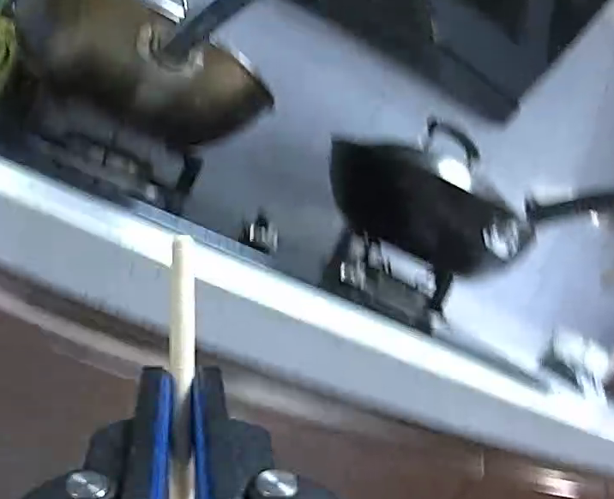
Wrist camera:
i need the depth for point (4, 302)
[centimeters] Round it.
28 cm
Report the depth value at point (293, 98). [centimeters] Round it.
89 cm
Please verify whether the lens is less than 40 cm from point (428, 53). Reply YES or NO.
NO
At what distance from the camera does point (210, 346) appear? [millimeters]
324 mm
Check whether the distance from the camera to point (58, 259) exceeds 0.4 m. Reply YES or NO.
NO
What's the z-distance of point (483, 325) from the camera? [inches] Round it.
45 in
